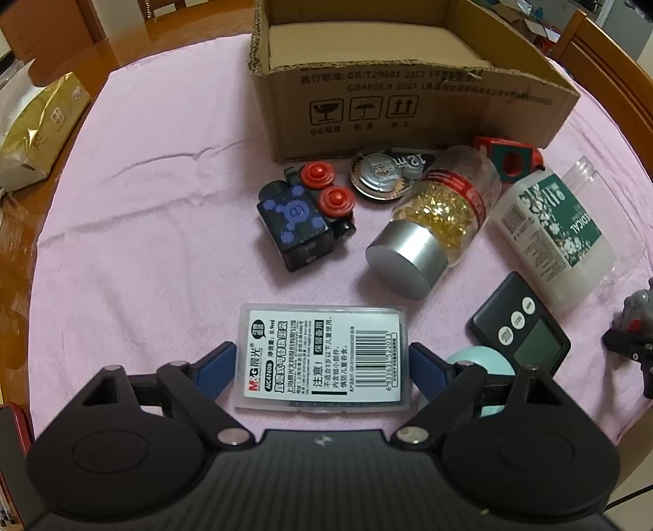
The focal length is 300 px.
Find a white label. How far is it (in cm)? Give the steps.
Location: (322, 358)
Opposite edges: (246, 355), (400, 357)
Size in pixels = sqrt((400 - 246)^2 + (357 - 355)^2) = 154 px
True size: about 7.4 cm
Distance = focal length * true size / size in pixels = 300 * 7.4 / 154 = 14.4 cm
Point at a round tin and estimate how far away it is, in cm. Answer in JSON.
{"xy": [379, 173], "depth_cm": 18.3}
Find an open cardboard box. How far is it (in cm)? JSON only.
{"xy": [408, 94], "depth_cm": 15.4}
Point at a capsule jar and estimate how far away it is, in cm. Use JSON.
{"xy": [432, 221], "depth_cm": 13.7}
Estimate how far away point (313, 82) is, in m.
0.14
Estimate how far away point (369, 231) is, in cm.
18.1
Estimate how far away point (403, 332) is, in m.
0.14
